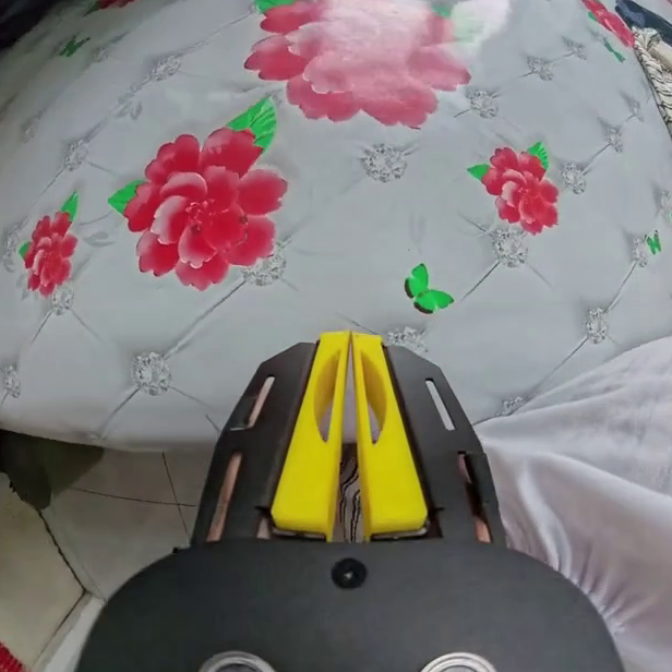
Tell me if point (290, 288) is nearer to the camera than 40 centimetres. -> Yep
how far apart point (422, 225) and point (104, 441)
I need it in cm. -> ~31.7 centimetres
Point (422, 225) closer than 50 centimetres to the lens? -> Yep
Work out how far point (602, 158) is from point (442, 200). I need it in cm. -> ~22.1 centimetres
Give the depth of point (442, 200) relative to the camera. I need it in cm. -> ~21.1 centimetres
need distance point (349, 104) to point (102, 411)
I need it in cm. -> ~32.0 centimetres
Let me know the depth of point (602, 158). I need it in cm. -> ~21.6 centimetres
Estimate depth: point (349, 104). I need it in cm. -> ~20.5 centimetres
